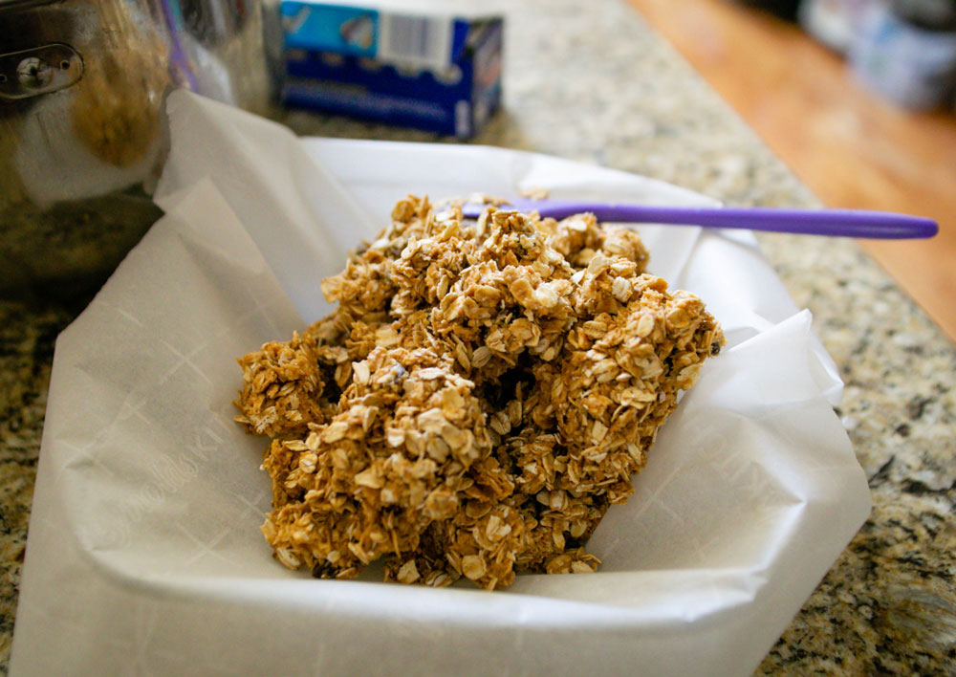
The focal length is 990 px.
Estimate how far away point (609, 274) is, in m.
0.33
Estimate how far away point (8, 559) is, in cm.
34.7
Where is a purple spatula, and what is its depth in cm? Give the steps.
Location: (742, 218)
Opposite edges: (467, 207), (937, 229)
Apparent size = √((937 - 467)² + (229 - 207)²) = 471 px
Real size ≈ 19.0 cm
Distance = focal length × real size / apparent size = 990 × 19.0 / 471 = 39.9 cm
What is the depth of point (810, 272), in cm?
47.9
